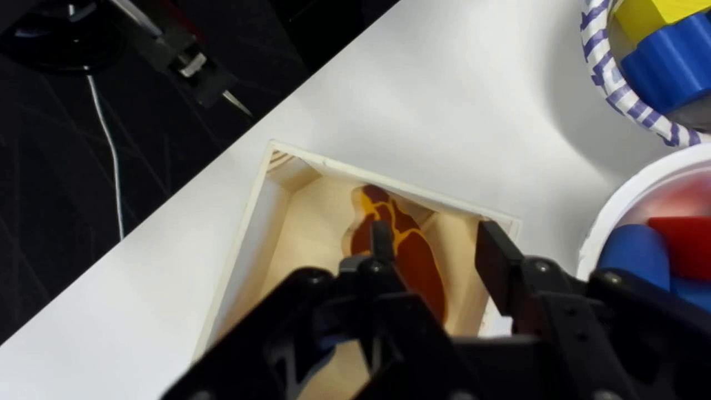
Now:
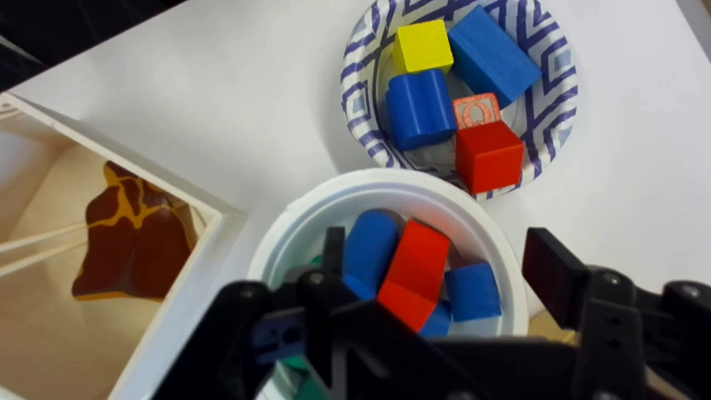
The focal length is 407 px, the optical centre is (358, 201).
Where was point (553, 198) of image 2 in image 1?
out of view
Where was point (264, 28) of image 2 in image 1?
[463, 25]
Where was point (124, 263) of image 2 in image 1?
hidden
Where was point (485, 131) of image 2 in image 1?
out of view
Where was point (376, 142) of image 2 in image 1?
[650, 111]
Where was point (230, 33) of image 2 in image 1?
[429, 39]
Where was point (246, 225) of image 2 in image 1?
hidden
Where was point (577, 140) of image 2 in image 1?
out of view
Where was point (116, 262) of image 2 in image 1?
hidden
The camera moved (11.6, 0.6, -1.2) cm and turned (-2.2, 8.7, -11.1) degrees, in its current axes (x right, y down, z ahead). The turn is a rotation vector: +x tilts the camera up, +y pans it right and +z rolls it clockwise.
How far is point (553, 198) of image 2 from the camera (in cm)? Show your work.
In image 1: out of view, so can't triangulate
Depth by eye ≈ 29.0 cm
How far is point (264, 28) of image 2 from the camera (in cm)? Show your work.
In image 1: (463, 25)
Lens distortion: small
Corrected for the turn = (463, 25) rotated by (2.2, -8.7, 11.1) degrees = (433, 30)
Parallax in x = 433 − 264 = 169 px
Pixels from centre = 433 − 358 = 75 px
Depth = (focal length × move right − pixels from centre × move ahead) / parallax = (407 × 11.6 − 75 × (-1.2)) / 169 = (4721.2 − (-90)) / 169 = 4811.2 / 169 = 28.5 cm
